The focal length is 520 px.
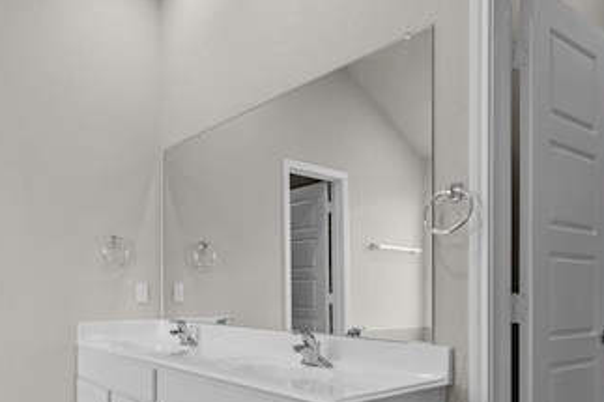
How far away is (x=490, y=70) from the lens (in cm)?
182

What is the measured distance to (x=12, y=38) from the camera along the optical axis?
271 cm

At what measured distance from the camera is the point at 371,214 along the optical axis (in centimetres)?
209

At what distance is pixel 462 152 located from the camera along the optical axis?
73.3 inches

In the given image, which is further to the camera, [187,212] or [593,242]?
[187,212]

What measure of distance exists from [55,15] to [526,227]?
2631mm

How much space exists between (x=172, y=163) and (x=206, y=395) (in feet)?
5.70

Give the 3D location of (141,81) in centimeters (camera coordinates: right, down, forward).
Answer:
(-103, -74, 325)

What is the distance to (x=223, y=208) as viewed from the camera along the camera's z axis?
109 inches

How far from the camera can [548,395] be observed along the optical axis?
185 centimetres

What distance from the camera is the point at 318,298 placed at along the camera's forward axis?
2.20 m

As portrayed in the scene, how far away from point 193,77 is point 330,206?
1.34m

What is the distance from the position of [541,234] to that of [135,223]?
2.15 metres

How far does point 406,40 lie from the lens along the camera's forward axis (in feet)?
6.70

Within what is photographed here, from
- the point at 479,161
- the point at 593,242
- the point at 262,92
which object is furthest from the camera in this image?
the point at 262,92

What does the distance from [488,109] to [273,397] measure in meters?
1.11

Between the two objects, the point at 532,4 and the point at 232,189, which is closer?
the point at 532,4

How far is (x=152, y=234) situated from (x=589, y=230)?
2206 millimetres

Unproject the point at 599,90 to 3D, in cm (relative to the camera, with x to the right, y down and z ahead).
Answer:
(110, -39, 234)

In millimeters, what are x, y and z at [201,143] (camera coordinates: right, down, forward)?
(-588, -320, 2944)

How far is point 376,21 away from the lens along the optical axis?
7.09 ft

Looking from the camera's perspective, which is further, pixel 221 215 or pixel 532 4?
pixel 221 215

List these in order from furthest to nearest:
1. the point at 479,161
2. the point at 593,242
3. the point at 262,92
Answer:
the point at 262,92, the point at 593,242, the point at 479,161
